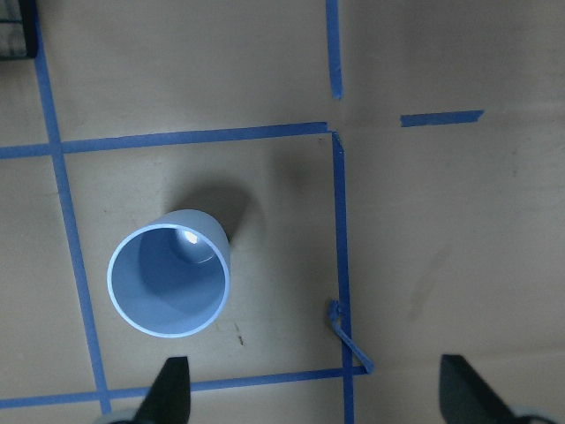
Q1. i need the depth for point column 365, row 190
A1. Its depth is about 36.6 cm.

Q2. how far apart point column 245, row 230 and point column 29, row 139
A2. I'd say 19.6 cm.

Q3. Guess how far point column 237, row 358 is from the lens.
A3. Roughly 39.7 cm.

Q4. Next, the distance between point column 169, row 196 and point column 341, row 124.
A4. I'd say 16.2 cm.

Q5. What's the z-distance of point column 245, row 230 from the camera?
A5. Point column 245, row 230 sits about 36.9 cm away.

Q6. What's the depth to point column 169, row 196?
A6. Roughly 35.8 cm.

